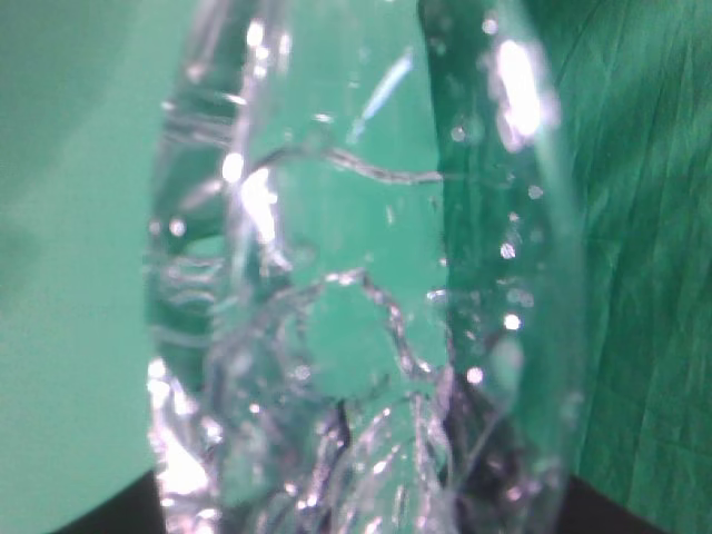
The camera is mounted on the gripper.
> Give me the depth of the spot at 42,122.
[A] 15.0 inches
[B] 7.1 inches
B
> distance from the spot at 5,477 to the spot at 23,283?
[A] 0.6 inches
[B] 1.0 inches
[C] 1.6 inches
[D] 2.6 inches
D
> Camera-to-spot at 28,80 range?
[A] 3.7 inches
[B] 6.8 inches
B
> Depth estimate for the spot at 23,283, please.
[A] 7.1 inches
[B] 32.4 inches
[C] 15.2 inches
A
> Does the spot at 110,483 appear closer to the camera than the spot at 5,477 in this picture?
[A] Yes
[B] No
B
